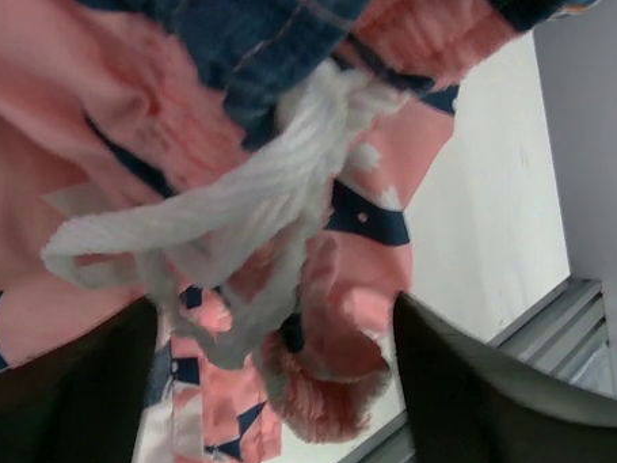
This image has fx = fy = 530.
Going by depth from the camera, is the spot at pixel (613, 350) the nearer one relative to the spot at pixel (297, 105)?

No.

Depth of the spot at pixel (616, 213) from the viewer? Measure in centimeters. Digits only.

60.0

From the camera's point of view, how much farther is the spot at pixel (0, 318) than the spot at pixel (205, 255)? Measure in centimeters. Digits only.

6.6

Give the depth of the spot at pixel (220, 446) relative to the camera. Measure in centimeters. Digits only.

23.5

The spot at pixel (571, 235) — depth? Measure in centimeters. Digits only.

63.2

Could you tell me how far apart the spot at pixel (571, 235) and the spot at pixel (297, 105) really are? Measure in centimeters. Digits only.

63.4

